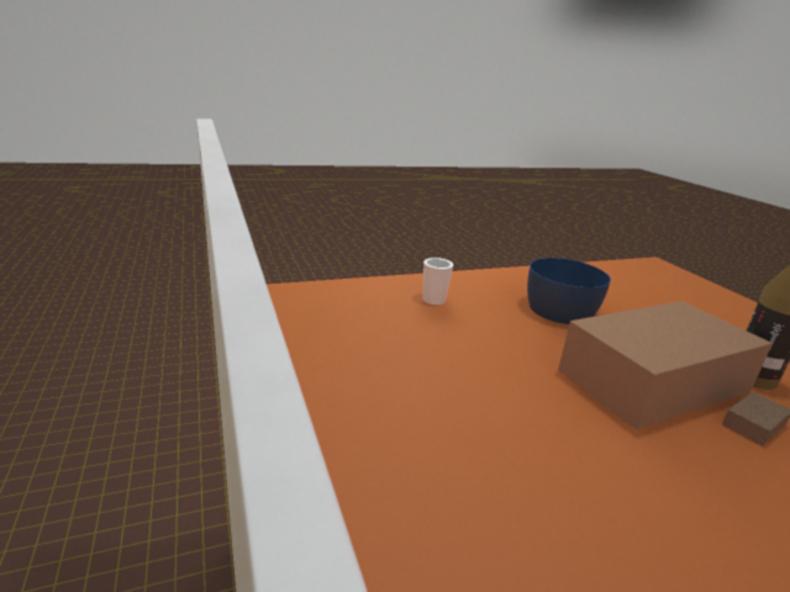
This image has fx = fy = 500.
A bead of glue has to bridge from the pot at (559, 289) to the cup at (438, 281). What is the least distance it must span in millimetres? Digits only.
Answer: 124
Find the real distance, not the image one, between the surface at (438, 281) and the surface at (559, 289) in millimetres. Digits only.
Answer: 183
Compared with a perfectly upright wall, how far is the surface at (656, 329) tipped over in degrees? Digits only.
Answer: 90
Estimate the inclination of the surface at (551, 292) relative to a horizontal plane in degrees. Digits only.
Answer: 86
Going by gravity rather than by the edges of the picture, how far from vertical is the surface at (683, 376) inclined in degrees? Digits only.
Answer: 0
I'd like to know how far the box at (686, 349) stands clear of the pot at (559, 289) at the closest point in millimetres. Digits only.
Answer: 81
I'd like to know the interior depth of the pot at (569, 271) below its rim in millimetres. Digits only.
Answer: 65
